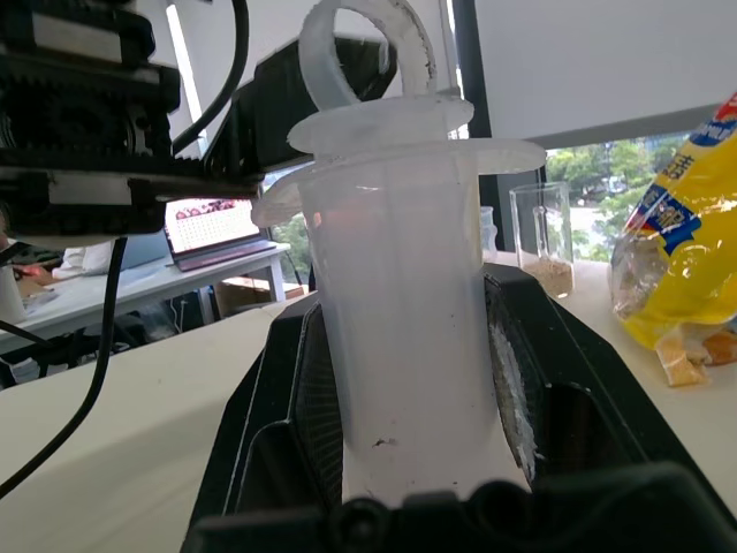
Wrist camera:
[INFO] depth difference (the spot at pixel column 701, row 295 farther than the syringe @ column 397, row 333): 18.0 cm
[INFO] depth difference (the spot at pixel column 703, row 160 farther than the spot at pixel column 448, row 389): 18.3 cm
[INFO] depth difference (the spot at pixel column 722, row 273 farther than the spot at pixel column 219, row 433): 18.8 cm
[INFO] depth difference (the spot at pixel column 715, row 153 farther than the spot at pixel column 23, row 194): 14.3 cm
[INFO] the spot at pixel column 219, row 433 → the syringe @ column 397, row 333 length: 3.3 cm
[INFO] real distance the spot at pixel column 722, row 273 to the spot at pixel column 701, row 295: 1.6 cm
